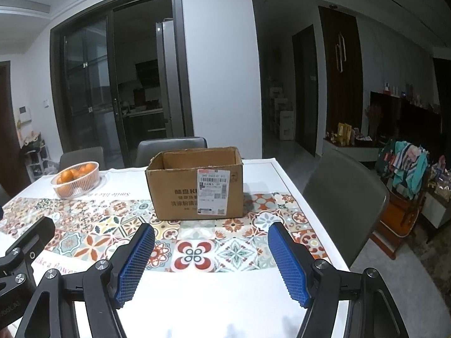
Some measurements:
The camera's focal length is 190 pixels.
The width across the cardboard box at (192, 182) works out to 22.7 centimeters.
From the viewpoint of this photo, the cardboard box at (192, 182) is 44.8 centimeters away.
